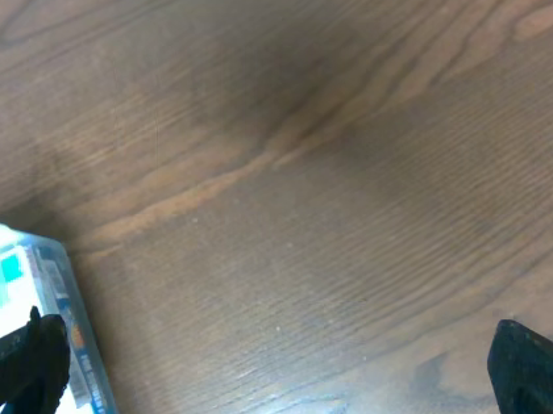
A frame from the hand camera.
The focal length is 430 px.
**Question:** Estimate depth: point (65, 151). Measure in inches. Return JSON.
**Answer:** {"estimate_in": 14.8}

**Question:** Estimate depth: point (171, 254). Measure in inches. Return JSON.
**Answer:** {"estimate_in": 13.6}

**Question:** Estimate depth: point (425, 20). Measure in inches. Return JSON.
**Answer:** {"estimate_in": 13.8}

